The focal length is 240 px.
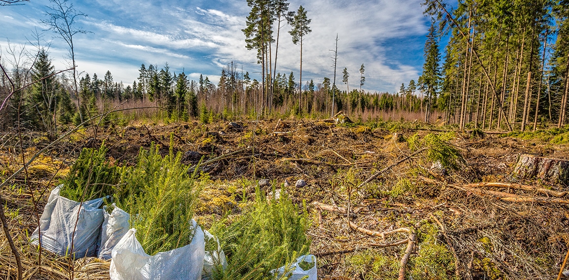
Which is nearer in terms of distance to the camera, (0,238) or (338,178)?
(0,238)

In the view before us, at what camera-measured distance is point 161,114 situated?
20.0 meters

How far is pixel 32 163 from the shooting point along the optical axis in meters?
4.20

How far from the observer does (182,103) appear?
2527 centimetres

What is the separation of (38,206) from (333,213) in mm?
3834

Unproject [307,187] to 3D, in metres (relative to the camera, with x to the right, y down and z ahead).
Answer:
(0.47, 0.96, 5.01)

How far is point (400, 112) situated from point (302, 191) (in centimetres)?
3875

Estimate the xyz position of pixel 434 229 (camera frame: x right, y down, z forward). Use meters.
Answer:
(1.92, 1.14, 3.13)

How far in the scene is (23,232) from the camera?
2273mm

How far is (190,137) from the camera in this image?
8984 mm

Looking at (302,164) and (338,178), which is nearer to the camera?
(338,178)

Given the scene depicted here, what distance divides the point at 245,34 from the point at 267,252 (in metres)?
21.4

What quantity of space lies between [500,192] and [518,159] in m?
1.31

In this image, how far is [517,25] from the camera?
13164 mm

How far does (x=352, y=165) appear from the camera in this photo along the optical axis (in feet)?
19.1

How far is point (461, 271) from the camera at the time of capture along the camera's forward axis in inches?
101

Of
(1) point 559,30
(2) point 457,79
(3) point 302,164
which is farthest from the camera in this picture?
(2) point 457,79

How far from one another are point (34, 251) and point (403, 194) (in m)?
4.71

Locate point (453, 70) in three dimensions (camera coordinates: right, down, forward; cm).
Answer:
(1320, -544, 1912)

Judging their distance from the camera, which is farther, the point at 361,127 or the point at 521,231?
the point at 361,127

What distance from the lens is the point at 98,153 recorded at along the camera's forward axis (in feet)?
8.45

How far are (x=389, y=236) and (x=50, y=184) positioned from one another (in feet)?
14.8

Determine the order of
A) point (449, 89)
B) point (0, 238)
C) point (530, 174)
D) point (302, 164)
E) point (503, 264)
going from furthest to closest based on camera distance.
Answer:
point (449, 89) > point (302, 164) > point (530, 174) > point (503, 264) > point (0, 238)
